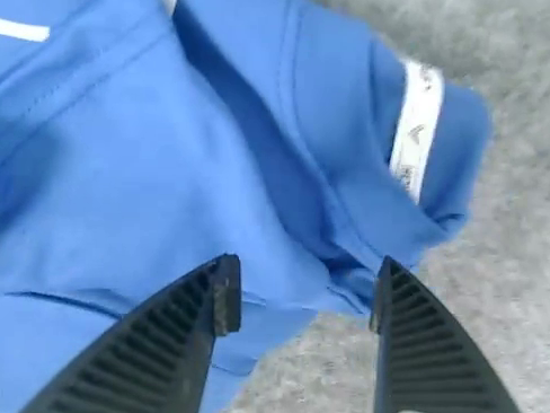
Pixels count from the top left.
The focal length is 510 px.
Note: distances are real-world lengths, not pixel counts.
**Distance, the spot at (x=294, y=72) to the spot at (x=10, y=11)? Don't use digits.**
eight centimetres

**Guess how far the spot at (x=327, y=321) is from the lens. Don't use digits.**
twenty centimetres

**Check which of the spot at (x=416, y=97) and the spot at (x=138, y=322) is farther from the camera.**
the spot at (x=416, y=97)

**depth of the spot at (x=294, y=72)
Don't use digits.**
fourteen centimetres

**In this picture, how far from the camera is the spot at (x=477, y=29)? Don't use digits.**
fifteen centimetres

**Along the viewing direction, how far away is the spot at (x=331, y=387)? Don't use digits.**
twenty-two centimetres

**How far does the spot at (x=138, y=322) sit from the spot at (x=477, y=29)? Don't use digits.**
thirteen centimetres

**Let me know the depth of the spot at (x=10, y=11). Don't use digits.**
fourteen centimetres

